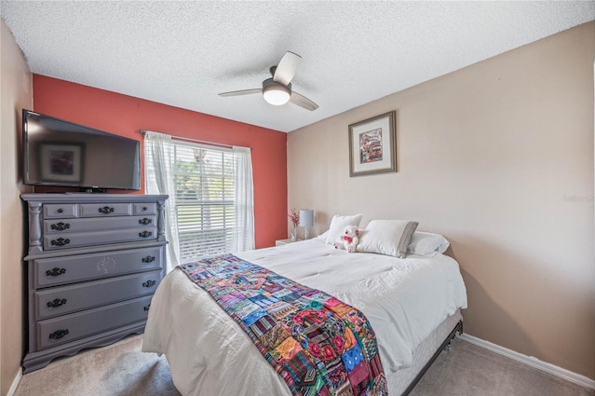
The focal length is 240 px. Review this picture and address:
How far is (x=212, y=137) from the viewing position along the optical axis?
11.7ft

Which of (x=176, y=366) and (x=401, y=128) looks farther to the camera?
(x=401, y=128)

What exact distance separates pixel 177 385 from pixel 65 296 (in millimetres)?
1504

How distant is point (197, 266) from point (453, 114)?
9.16 feet

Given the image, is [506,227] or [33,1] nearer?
[33,1]

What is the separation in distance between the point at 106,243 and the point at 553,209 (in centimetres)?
386

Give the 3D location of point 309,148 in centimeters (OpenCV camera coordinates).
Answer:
(20, -83, 405)

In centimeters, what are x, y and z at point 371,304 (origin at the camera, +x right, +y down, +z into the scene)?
(41, 58, 132)

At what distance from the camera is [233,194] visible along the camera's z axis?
12.5ft

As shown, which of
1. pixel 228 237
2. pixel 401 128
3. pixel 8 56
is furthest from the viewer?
pixel 228 237

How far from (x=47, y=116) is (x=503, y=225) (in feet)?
13.2

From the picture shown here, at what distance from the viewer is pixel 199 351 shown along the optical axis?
122 centimetres

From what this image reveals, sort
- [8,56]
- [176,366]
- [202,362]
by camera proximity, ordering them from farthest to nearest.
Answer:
[8,56] > [176,366] > [202,362]

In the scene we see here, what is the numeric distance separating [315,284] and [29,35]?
281 cm

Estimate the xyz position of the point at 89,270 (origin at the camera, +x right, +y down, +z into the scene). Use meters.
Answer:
(-1.89, 0.66, 2.20)

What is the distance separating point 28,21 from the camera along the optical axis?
5.58 feet

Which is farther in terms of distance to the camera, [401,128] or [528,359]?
[401,128]

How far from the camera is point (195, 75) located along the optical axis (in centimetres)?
245

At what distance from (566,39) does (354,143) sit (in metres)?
2.00

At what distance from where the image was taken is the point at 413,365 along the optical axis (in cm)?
157

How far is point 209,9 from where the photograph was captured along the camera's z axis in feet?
5.27

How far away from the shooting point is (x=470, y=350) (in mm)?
2141

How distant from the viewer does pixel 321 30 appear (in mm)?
1806
